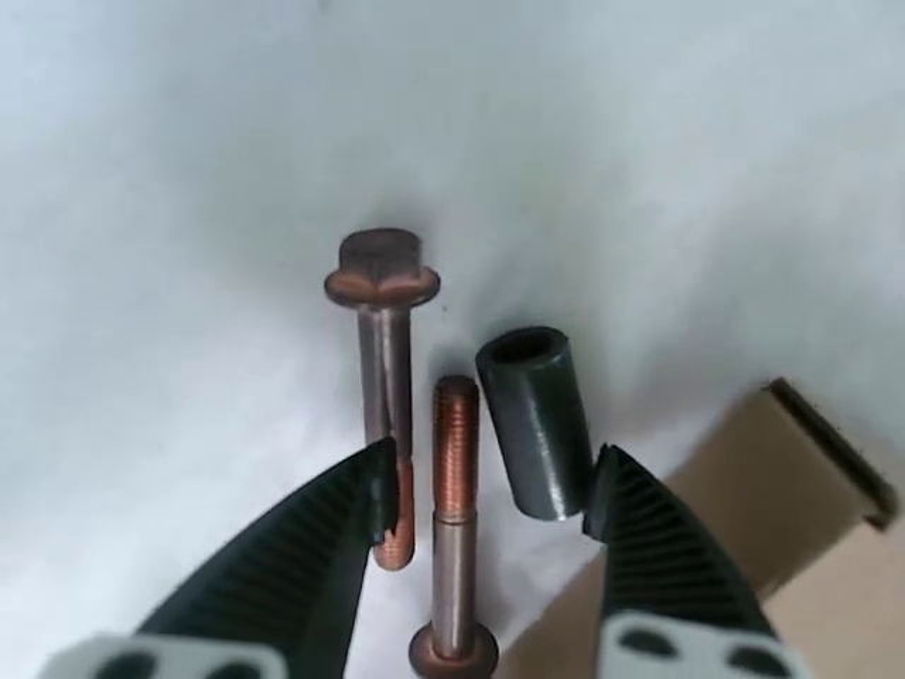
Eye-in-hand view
Query: Find the distance between the copper bolt at (454,647) and the camera. Write numbers in words.
Result: Six inches.
Query: How much distance separates the camera from the black tube? Write numbers in words.
Result: Five inches.
